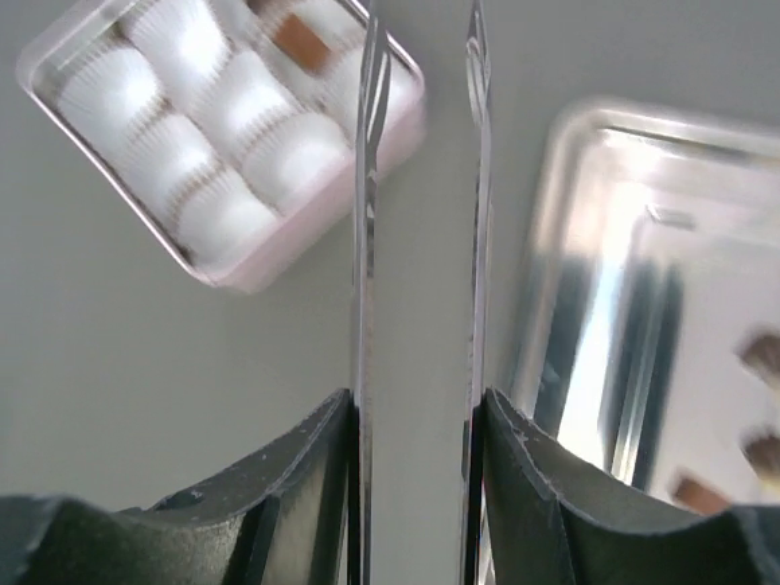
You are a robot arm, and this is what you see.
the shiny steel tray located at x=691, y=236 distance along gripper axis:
19 centimeters.
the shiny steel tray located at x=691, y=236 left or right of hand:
Right.
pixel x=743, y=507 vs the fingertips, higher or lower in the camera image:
Lower.
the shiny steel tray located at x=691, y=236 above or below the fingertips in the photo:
Above.
